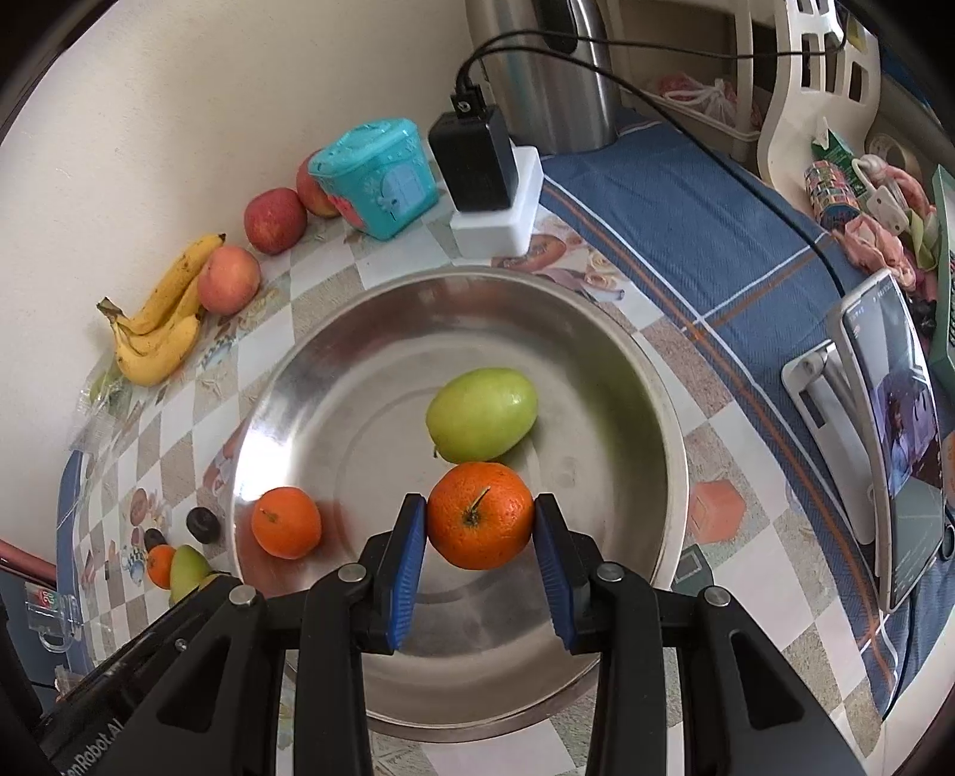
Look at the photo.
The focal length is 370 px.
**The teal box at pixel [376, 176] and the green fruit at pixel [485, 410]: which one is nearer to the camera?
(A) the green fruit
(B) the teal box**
(A)

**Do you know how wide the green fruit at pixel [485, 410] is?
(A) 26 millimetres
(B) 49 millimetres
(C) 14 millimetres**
(B)

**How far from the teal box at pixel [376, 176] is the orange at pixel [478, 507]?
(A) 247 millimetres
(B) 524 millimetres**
(A)

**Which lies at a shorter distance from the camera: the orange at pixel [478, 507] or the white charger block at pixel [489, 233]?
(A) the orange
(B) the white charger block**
(A)

